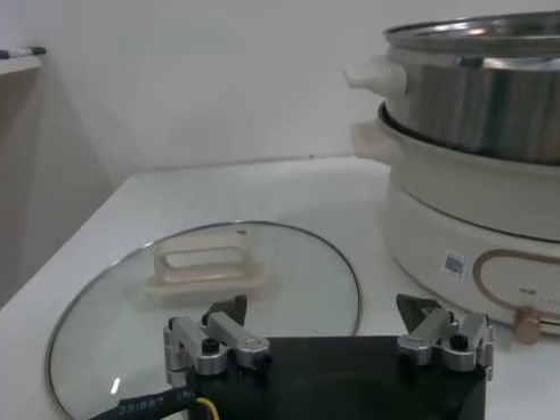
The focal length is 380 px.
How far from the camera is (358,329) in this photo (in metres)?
0.321

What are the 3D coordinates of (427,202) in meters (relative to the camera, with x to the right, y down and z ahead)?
(0.123, -0.006, 0.307)

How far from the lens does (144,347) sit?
0.333 metres

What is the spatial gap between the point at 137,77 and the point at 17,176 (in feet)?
1.019

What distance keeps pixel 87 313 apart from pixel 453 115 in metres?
0.378

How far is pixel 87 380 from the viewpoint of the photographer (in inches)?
12.15

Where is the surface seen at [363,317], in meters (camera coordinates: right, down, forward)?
(0.075, 0.096, 0.332)

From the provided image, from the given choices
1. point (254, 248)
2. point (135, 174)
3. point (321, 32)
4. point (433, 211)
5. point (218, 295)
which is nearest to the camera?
point (433, 211)

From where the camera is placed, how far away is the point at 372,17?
1.903 ft

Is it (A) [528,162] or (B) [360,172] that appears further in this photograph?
(B) [360,172]

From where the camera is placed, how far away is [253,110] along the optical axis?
0.658m

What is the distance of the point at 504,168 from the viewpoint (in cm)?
23.8

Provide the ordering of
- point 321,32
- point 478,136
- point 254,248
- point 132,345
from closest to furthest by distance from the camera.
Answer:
point 478,136 → point 132,345 → point 254,248 → point 321,32

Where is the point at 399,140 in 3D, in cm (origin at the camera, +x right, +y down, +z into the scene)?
(10.1, -5.8, 31.2)

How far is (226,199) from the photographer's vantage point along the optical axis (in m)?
0.582

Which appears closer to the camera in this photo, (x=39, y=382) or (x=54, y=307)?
(x=39, y=382)

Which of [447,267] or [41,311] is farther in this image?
[41,311]

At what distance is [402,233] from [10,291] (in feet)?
2.901

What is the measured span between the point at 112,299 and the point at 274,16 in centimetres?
46.6

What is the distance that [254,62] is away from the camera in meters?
0.620

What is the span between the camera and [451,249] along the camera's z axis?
295 millimetres

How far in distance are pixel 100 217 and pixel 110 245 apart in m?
0.101

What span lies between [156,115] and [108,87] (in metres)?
0.087
